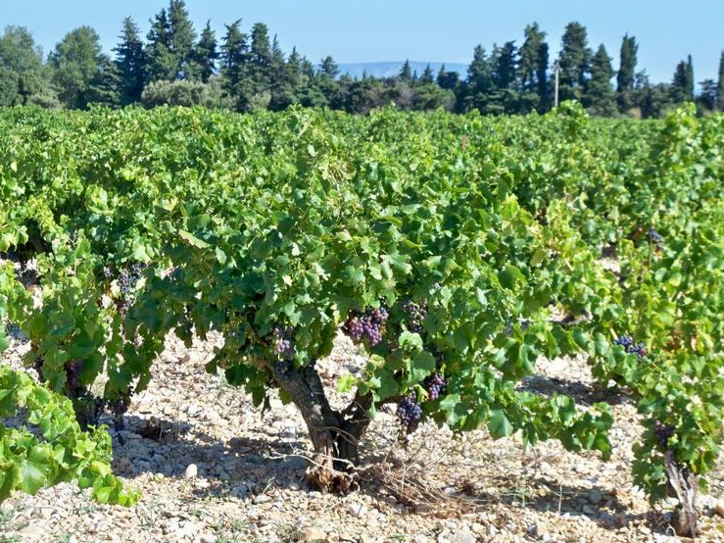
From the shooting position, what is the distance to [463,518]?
12.3ft

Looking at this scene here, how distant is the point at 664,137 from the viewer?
8864 millimetres

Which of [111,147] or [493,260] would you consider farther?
[111,147]

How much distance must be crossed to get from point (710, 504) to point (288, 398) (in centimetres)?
196

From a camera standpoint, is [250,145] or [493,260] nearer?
[493,260]

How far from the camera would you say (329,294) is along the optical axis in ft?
11.7

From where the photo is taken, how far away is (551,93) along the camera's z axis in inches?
2160

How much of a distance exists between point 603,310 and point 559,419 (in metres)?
0.67

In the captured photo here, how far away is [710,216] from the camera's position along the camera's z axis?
645 cm

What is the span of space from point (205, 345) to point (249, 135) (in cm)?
422

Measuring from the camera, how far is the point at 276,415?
494 centimetres

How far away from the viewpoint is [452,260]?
3463 millimetres

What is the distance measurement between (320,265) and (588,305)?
1353 millimetres

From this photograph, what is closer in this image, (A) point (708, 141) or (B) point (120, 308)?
(B) point (120, 308)

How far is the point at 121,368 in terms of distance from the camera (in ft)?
13.4

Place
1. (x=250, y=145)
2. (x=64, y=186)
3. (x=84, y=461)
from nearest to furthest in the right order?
(x=84, y=461) < (x=64, y=186) < (x=250, y=145)

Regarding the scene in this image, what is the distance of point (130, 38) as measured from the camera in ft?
164

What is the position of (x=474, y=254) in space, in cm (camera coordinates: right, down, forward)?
(45, -7, 357)

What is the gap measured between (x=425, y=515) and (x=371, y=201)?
1.35 metres

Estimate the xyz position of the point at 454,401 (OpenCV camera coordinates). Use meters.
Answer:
(0.37, 0.52, 3.58)

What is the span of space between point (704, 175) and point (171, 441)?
7.03 m

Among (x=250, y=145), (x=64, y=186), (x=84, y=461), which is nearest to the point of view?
(x=84, y=461)

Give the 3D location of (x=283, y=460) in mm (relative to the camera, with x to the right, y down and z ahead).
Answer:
(-372, 894, 4266)
